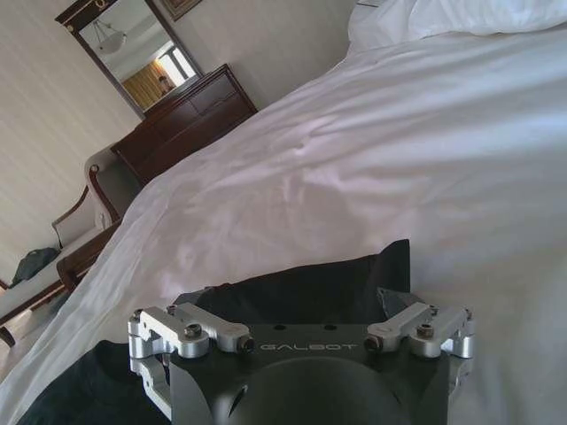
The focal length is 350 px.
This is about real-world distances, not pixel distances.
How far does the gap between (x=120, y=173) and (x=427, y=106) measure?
2972 millimetres

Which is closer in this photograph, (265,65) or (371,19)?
(371,19)

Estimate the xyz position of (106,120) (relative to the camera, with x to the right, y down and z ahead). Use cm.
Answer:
(-157.9, -86.2, 313.8)

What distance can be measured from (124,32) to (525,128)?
3278mm

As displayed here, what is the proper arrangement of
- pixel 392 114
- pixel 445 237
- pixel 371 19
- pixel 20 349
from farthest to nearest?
pixel 20 349 > pixel 371 19 > pixel 392 114 > pixel 445 237

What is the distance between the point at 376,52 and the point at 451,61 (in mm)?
518

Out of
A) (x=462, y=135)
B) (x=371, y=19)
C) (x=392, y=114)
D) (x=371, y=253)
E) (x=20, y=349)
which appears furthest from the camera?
(x=20, y=349)

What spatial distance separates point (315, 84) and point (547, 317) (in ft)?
3.63

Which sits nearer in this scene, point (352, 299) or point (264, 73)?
point (352, 299)

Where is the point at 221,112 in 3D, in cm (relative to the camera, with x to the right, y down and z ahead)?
(-47.1, -82.6, 276.7)

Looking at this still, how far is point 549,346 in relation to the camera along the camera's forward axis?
0.17 meters

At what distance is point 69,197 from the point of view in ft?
11.03

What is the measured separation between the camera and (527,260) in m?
0.22

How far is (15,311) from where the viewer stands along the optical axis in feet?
9.68

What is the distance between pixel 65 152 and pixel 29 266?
3.540 feet

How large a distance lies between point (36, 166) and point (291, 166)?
138.17 inches

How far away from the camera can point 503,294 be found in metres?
0.21

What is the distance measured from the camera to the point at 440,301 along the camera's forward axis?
0.24 meters

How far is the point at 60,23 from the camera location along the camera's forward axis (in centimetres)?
272.5

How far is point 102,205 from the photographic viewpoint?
2683 millimetres

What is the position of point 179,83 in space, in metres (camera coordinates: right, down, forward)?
(-0.892, -1.167, 3.058)

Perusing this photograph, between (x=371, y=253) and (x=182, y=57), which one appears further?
(x=182, y=57)

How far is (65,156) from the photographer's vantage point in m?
3.21
